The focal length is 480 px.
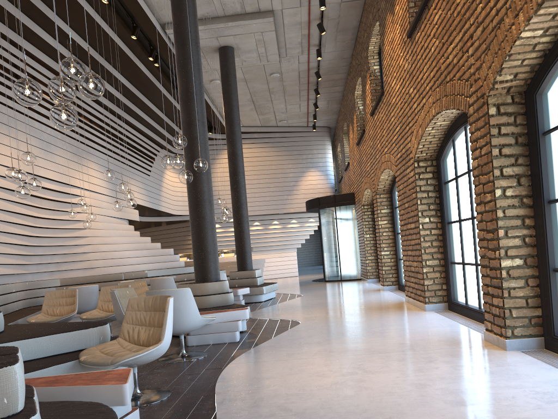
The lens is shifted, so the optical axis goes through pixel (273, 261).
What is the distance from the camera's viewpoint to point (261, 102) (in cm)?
1606

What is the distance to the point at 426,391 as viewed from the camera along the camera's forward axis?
3.26m

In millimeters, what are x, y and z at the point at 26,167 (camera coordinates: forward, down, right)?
(8632, -1693, -4437)

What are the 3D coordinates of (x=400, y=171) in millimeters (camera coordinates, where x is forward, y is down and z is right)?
(8035, -1503, 2121)

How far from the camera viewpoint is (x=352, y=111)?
13.8m

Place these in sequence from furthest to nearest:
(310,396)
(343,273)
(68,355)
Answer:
(343,273) → (68,355) → (310,396)

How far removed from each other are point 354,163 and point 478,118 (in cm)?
1021

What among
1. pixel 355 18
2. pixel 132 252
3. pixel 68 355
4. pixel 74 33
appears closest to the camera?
pixel 68 355

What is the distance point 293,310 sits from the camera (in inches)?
337

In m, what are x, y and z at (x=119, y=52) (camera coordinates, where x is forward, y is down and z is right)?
(10.63, -4.61, -3.41)

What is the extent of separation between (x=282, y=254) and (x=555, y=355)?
17.4 m

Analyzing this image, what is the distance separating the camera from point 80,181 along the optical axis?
10.7 metres

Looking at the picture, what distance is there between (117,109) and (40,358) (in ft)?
35.7

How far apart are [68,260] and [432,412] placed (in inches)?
379

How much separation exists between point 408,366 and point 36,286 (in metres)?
8.74

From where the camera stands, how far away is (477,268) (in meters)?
5.84

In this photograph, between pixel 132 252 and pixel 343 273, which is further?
pixel 343 273

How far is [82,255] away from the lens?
1091cm

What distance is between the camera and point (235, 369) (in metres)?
4.39

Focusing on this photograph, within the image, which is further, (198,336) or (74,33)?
(74,33)

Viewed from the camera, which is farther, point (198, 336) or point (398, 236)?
point (398, 236)

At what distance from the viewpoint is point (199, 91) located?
6973 mm

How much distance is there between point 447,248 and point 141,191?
34.2 feet
